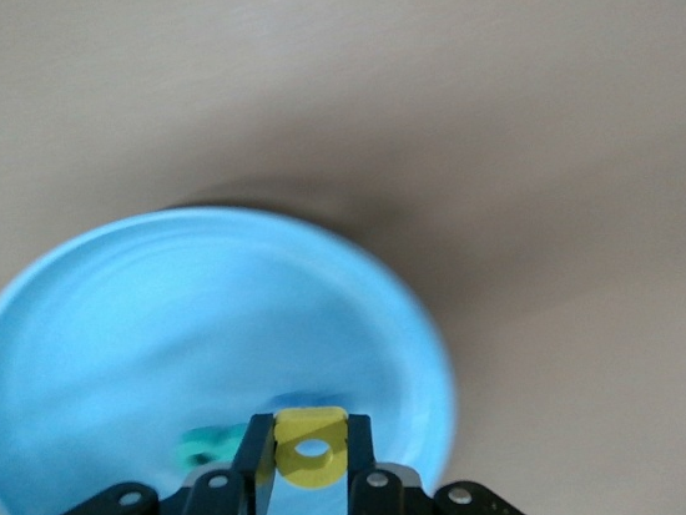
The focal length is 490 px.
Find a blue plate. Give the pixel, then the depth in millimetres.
<124, 317>, 198 millimetres

